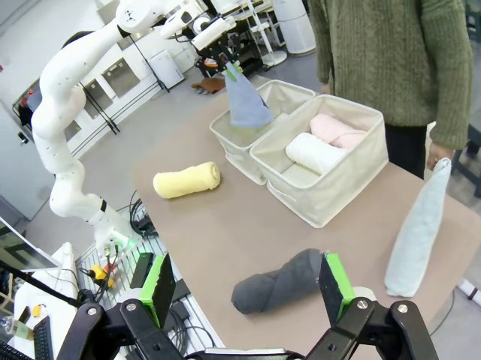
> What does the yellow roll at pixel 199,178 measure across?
About 2.9 inches
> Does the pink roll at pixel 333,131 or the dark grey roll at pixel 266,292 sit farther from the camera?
The pink roll
